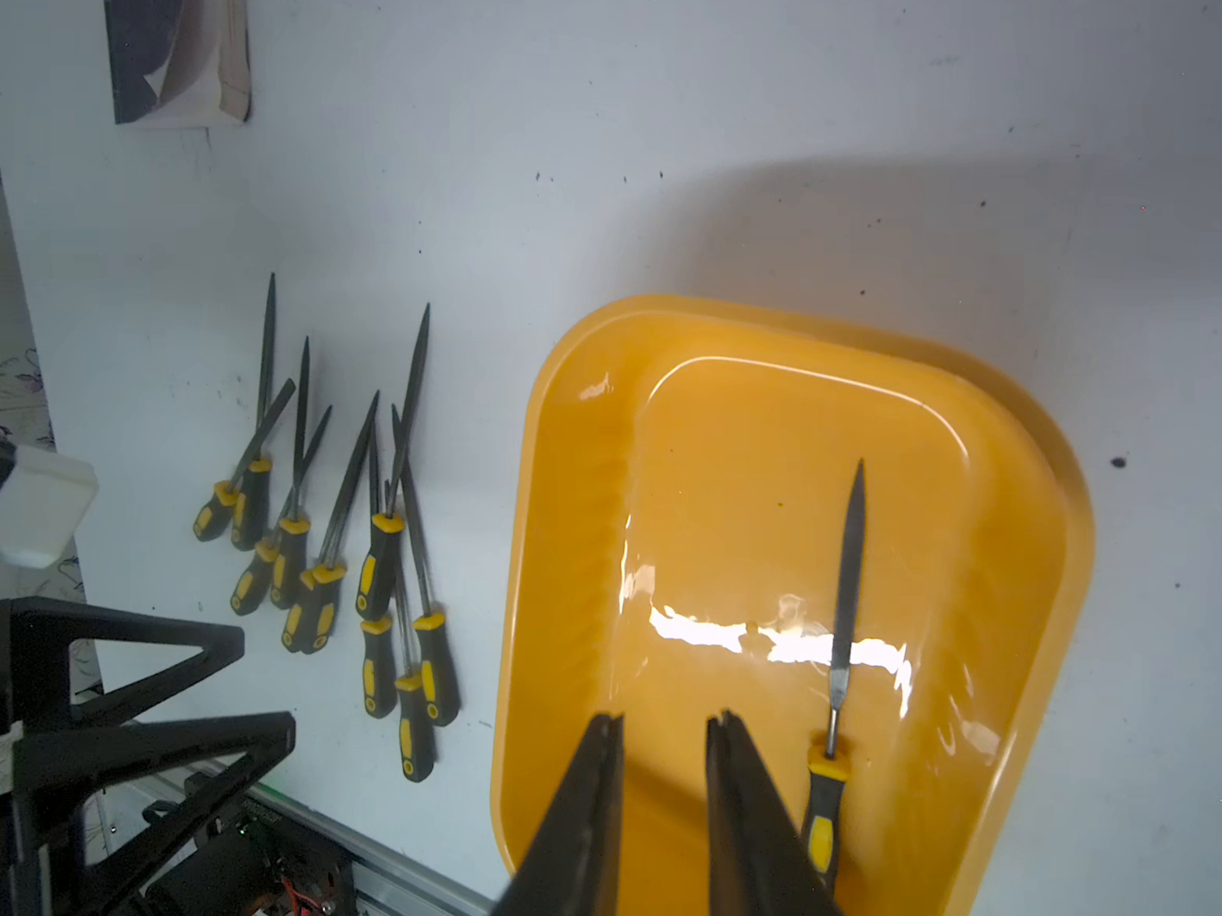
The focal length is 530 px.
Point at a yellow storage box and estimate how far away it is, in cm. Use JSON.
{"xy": [540, 482], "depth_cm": 19.4}
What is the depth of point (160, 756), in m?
0.178
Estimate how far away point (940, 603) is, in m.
0.199
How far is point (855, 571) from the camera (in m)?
0.209
